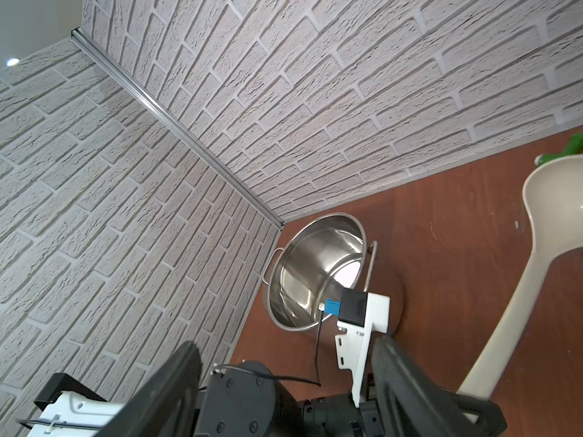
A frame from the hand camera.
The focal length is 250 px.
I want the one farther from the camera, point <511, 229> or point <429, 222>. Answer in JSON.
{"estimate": "point <429, 222>"}
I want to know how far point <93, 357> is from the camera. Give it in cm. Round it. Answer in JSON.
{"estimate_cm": 65}
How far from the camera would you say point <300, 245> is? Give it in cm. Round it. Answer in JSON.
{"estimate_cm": 66}
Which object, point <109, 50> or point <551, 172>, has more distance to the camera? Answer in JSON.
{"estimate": "point <109, 50>"}
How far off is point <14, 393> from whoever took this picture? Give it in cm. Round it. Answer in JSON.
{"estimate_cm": 55}
